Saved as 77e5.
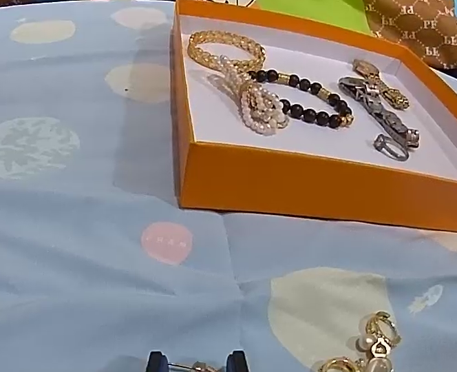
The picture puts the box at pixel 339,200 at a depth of 17.8 centimetres.
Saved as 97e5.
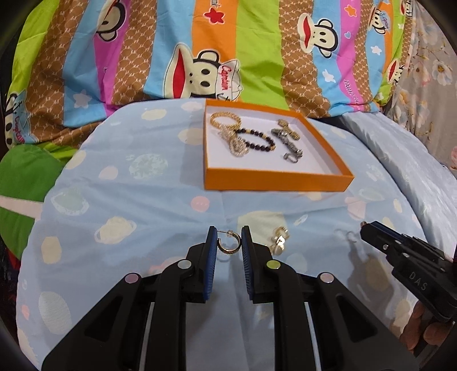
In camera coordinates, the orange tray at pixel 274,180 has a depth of 19.1 centimetres.
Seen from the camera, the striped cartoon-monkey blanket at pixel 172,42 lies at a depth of 33.7 centimetres.
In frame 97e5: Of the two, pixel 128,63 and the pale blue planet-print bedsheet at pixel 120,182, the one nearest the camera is the pale blue planet-print bedsheet at pixel 120,182.
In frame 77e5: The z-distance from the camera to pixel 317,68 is 32.5 centimetres.
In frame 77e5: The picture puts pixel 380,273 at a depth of 16.8 centimetres.
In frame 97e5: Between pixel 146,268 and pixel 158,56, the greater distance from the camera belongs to pixel 158,56.
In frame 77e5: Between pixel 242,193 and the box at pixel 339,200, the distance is 4.3 centimetres.
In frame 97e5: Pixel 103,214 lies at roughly 15.0 centimetres from the camera.
